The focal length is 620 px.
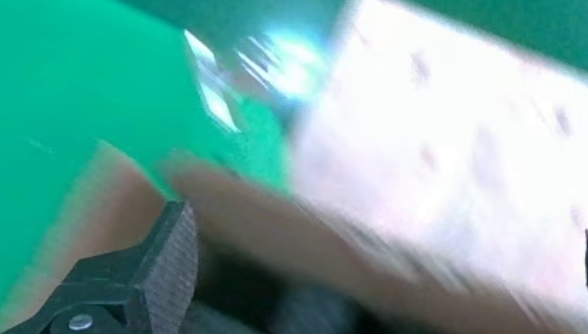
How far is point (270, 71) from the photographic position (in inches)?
19.48

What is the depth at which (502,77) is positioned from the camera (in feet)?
1.591

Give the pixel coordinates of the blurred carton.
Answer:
(318, 233)

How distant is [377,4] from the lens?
501 mm

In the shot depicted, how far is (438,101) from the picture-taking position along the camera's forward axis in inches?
19.02

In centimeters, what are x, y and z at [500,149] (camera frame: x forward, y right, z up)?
(47.3, 16.2, 1.3)

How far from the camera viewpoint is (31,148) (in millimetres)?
493

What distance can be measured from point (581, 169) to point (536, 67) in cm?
9.0

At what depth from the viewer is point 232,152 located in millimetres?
485

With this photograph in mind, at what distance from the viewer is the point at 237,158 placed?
48.2 centimetres

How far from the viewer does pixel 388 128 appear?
0.481 meters

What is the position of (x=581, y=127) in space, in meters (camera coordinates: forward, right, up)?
(0.474, 0.229, 0.032)

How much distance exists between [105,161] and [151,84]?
0.069m

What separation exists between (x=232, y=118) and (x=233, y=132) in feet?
0.038

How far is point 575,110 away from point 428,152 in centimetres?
12.6
